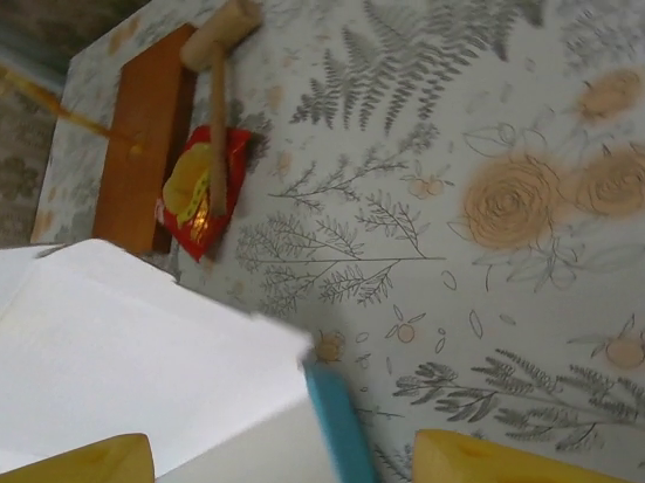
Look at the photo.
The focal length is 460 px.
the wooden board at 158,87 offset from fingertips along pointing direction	0.390 m
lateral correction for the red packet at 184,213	Left
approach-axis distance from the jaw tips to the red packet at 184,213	0.266 m
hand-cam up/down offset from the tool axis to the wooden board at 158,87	Up 0.056 m
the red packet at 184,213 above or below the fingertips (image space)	Above
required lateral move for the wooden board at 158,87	Left
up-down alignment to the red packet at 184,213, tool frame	Down 0.029 m
